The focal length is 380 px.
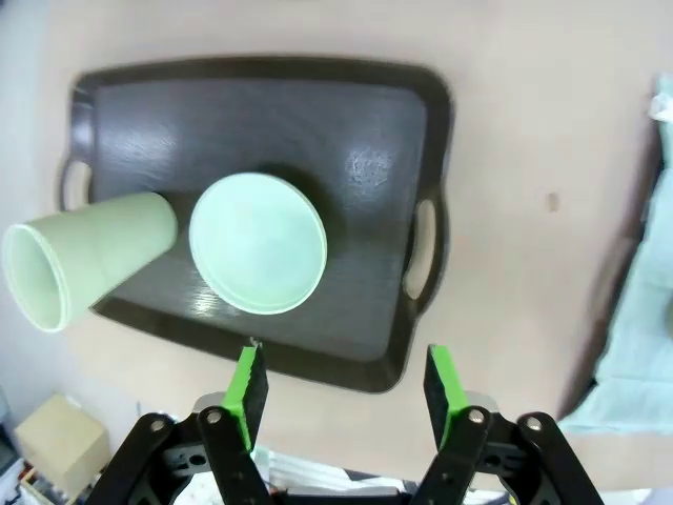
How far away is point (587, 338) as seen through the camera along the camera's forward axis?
1.022ft

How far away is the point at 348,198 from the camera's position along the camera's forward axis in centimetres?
31.6

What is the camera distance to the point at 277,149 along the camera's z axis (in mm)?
315

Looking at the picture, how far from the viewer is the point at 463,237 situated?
309 mm

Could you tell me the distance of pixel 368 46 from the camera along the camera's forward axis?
0.27 metres

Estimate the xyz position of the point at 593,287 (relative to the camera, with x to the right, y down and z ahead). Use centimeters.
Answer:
(23.0, 2.5, 29.5)

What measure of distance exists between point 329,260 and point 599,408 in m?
0.32

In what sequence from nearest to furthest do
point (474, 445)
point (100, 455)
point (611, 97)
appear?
point (474, 445), point (611, 97), point (100, 455)

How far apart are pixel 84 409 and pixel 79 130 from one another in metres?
2.57

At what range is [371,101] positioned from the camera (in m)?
0.29

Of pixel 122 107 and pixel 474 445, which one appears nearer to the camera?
pixel 474 445

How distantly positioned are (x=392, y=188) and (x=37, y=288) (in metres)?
0.32

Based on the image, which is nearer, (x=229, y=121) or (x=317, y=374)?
(x=229, y=121)

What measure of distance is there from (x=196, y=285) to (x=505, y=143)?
0.33 metres

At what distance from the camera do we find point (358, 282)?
340 mm

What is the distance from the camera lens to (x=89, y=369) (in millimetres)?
494

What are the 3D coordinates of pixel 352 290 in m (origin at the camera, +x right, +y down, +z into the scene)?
(0.010, 0.027, 0.344)
